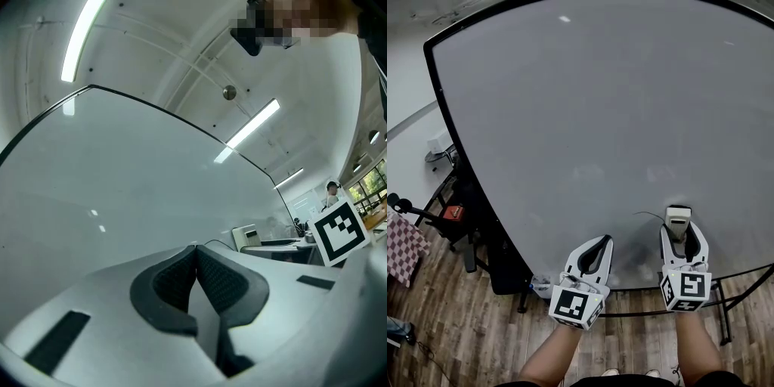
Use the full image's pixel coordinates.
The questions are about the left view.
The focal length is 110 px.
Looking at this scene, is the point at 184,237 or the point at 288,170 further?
the point at 288,170

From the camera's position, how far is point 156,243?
0.148 meters

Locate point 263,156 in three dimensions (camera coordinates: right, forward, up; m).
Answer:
(2.435, 3.507, 1.293)

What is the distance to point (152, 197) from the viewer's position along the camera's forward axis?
0.595ft

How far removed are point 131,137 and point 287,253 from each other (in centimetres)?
35.7

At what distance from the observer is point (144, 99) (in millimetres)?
1572

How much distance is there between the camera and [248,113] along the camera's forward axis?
2.159 m

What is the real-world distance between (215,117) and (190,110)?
23.30 inches

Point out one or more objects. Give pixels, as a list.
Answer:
- person (332, 193)

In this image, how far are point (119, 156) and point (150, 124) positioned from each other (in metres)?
0.171

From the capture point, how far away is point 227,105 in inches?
78.53

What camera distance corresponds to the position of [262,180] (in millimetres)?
676

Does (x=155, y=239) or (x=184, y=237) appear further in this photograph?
(x=184, y=237)

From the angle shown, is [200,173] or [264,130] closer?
[200,173]

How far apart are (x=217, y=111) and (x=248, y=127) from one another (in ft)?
2.974

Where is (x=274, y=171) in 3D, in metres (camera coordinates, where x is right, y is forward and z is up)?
(3.563, 4.352, 0.965)

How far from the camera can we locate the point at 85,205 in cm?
11.4

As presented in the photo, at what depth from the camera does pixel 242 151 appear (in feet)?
10.598
